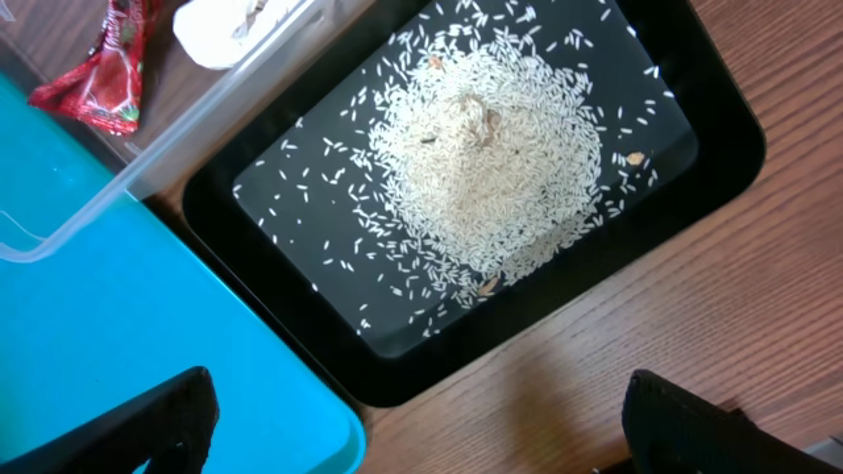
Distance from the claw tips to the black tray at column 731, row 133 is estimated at 229 mm.
